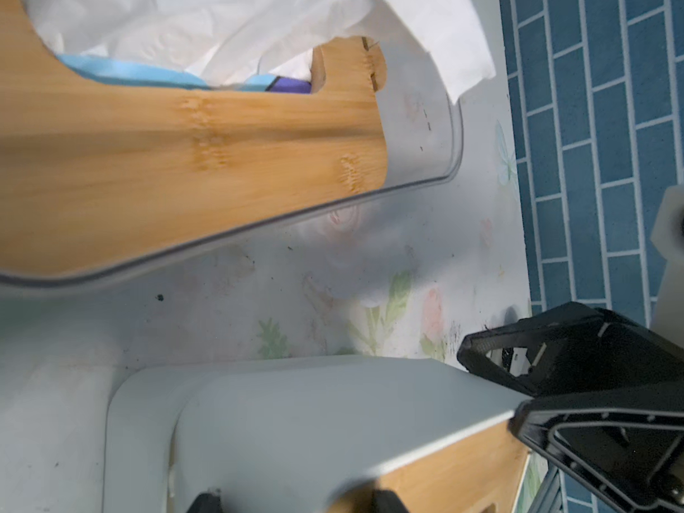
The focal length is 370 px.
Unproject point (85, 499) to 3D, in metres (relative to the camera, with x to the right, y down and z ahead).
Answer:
(-0.104, 0.092, 0.135)

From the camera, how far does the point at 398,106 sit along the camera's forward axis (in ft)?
1.160

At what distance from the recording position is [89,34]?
0.083 meters

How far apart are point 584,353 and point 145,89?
9.10 inches

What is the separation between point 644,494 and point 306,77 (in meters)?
0.207

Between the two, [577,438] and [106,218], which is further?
[577,438]

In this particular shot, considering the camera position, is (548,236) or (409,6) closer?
(409,6)

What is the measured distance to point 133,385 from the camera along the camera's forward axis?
147 mm

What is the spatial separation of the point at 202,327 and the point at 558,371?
7.43 inches

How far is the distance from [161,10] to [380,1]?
0.051 meters

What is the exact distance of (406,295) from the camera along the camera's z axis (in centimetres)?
33.7

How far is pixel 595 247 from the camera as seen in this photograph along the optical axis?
0.615m

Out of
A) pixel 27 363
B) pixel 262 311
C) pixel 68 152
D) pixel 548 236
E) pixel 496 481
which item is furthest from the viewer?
pixel 548 236

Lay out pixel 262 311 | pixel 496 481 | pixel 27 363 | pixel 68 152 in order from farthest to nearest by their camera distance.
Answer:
pixel 262 311 → pixel 496 481 → pixel 27 363 → pixel 68 152

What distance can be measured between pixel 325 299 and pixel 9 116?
0.655 ft

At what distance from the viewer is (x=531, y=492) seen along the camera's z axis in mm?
565

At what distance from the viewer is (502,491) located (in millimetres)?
170

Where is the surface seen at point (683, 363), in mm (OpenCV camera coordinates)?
(146, 44, 179)

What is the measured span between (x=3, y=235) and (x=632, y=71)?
0.719m

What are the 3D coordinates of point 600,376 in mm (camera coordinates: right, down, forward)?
(131, 59, 207)

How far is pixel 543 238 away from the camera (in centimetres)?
65.6

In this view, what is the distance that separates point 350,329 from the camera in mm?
274

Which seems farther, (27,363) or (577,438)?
(577,438)
